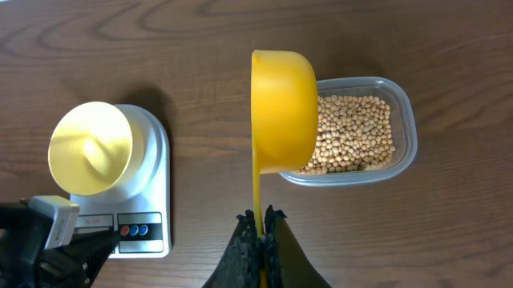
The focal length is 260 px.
Is the width of the pale yellow bowl seen at (97, 142) shorter than 0.06m? Answer yes or no.

no

Tell me if the pale yellow bowl seen at (97, 142) is up or down from the white scale seen at (129, 209) in this photo.

up

Does the pale yellow bowl seen at (97, 142) have to shift right or left so it's in the horizontal middle of the photo?

right

